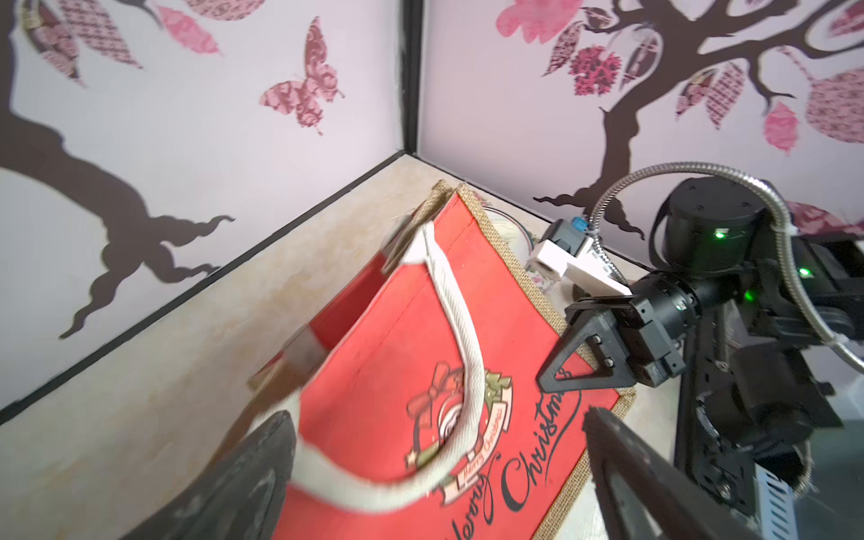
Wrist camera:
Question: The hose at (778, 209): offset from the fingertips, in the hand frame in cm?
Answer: 26 to the right, 2 up, 16 forward

